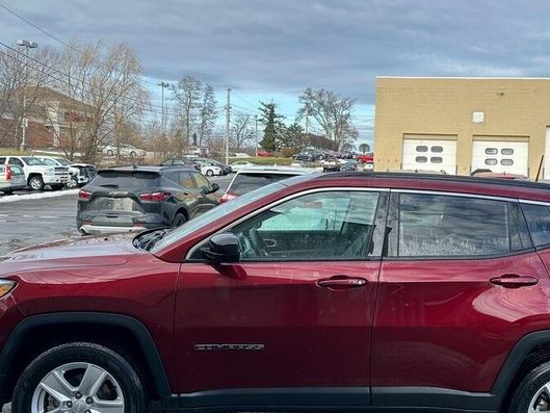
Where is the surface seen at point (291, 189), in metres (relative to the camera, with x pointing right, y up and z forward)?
(0.11, 0.10, 3.67)

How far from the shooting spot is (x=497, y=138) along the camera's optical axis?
966 inches

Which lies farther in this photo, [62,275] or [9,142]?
[9,142]

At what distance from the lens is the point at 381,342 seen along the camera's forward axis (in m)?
3.38

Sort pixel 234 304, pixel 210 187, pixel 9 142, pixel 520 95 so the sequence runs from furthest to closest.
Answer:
pixel 9 142
pixel 520 95
pixel 210 187
pixel 234 304

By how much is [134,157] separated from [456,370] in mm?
51110

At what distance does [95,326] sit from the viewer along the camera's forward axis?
11.8 feet

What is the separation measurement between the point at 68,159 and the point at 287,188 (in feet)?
148

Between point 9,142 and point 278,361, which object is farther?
point 9,142

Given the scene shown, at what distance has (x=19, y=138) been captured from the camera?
47.1 meters

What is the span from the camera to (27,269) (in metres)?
3.64

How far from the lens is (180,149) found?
213 feet

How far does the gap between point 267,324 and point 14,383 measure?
157 centimetres

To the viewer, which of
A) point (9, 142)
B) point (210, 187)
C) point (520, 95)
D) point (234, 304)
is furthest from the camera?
point (9, 142)

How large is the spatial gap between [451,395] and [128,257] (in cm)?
207

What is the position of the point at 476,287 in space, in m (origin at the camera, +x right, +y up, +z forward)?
(1.16, -0.47, 3.35)

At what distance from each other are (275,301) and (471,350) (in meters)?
1.16

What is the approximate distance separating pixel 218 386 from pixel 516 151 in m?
23.7

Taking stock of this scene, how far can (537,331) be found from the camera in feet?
10.9

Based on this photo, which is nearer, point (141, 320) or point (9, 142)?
point (141, 320)

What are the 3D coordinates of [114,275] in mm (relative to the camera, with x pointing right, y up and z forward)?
(-914, -392, 3527)

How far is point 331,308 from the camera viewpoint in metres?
3.40

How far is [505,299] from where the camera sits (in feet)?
10.9
